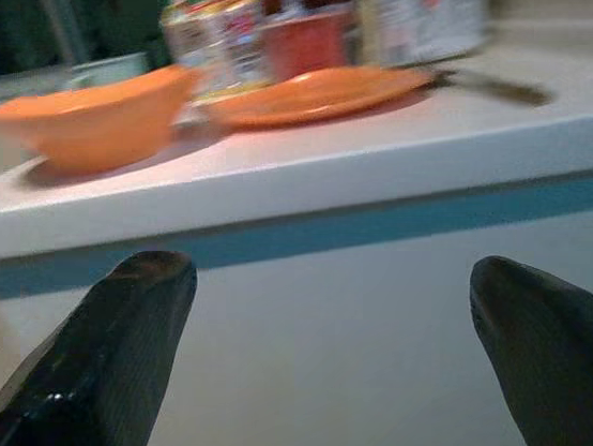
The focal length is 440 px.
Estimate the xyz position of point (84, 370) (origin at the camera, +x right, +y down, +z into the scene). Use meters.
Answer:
(-0.029, 0.020, 0.058)

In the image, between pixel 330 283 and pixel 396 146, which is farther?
pixel 330 283

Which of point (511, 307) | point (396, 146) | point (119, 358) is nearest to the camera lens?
point (119, 358)

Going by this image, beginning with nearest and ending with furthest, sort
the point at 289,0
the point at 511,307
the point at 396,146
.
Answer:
1. the point at 511,307
2. the point at 396,146
3. the point at 289,0

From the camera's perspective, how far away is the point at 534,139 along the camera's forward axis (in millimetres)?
275

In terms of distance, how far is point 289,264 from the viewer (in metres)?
0.330

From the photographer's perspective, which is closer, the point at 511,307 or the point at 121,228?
the point at 511,307

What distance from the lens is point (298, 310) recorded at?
1.151 ft

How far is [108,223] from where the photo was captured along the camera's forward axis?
1.007ft

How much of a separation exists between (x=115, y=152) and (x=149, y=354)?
29.9 centimetres

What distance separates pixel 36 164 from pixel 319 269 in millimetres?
297

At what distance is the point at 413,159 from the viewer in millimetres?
281

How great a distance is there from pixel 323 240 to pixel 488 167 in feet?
0.397

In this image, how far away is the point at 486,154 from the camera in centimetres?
27.9

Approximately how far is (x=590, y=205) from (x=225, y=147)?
27.0cm

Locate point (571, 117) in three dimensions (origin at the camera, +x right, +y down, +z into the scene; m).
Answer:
(0.171, -0.066, 0.272)

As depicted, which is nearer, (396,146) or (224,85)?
(396,146)

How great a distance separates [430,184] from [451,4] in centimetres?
37.6

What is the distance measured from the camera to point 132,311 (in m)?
0.069

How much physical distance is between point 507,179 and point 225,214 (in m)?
0.190

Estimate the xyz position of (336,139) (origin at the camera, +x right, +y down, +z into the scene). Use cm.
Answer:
(2.9, -5.8, 31.2)

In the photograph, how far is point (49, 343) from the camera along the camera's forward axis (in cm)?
6.3

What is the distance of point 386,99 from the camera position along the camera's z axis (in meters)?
0.386
